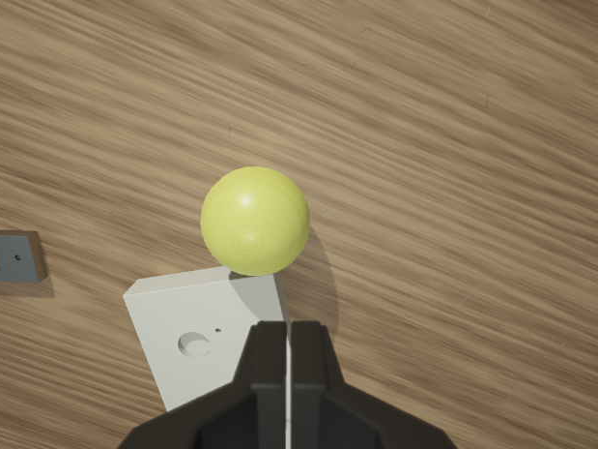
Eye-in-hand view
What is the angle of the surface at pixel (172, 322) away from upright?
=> about 90°
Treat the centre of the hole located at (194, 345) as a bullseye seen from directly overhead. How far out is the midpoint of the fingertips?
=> about 13.8 centimeters
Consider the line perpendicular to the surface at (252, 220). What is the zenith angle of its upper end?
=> about 22°
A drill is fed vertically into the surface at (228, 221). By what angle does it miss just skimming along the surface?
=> about 65°
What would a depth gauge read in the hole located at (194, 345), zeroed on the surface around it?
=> about 0.6 centimeters
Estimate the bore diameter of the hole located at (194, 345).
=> about 2.4 centimeters
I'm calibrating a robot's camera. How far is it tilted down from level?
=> about 71°
